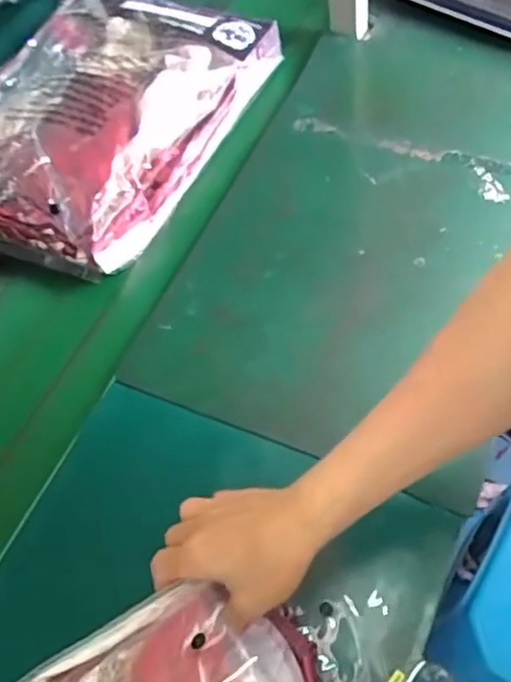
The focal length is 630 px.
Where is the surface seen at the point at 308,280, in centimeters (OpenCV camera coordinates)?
(5.6, -6.2, 64.8)

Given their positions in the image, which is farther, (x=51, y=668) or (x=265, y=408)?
(x=265, y=408)

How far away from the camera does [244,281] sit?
0.653 m

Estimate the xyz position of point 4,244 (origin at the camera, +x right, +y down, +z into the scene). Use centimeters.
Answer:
(-26.6, -10.2, 70.3)

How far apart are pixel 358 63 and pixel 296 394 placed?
0.472 m

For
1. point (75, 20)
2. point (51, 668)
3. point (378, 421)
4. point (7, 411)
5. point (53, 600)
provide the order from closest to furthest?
point (378, 421) < point (51, 668) < point (53, 600) < point (7, 411) < point (75, 20)

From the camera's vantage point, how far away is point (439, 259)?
0.631 meters

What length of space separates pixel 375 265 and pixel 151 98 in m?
0.322

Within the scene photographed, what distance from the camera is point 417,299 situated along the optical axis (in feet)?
2.006

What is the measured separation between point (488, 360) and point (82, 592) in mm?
393

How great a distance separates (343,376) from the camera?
577mm

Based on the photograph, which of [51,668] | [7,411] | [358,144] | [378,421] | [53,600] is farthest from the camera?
[358,144]

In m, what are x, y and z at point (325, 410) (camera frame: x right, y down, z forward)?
(0.064, 0.062, 0.560)

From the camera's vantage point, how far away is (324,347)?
0.598 m

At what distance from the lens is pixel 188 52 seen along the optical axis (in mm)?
773

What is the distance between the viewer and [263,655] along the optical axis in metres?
0.433

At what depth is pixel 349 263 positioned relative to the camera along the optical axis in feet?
2.124

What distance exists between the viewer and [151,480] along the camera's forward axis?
22.80 inches

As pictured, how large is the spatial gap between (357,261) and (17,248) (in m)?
0.360

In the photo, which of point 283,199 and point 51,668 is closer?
point 51,668

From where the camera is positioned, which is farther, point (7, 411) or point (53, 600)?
point (7, 411)

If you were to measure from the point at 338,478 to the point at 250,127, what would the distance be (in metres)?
0.515

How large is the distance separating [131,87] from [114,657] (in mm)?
586
